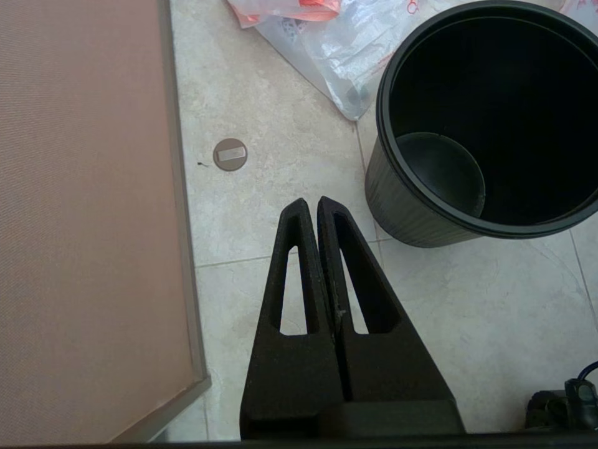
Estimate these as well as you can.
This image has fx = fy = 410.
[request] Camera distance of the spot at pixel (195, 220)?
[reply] Approximately 67.4 cm.
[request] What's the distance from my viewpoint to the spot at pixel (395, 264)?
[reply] Approximately 65.3 cm.
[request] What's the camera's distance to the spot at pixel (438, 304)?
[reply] Approximately 64.2 cm.
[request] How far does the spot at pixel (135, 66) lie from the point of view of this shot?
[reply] Approximately 52.2 cm.
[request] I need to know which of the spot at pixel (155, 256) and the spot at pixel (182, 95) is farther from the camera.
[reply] The spot at pixel (182, 95).
